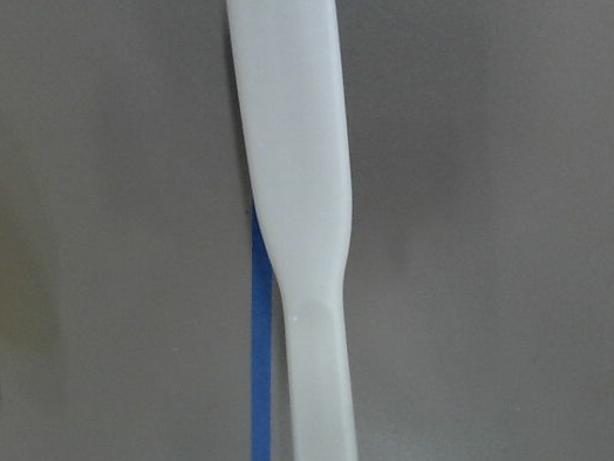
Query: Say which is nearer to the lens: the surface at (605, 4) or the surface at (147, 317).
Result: surface at (605, 4)
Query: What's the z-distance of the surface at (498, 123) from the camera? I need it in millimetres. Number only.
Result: 247
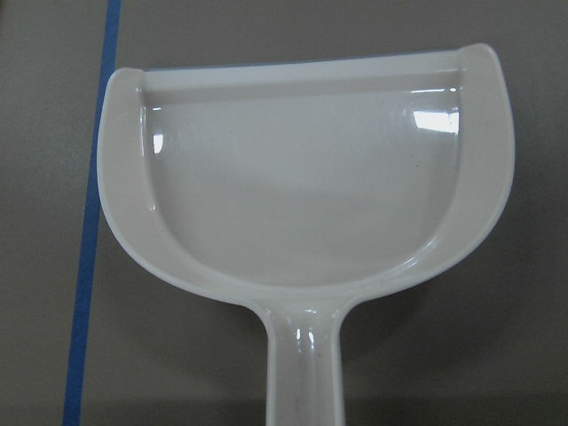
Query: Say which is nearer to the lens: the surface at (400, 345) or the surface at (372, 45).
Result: surface at (400, 345)
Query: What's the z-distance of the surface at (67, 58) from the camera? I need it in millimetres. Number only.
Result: 300
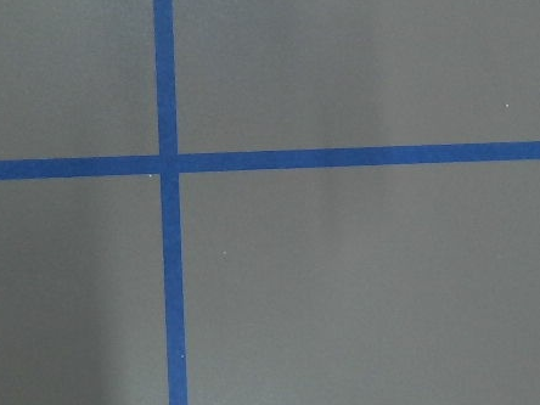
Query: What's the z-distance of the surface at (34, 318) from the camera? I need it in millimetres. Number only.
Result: 284
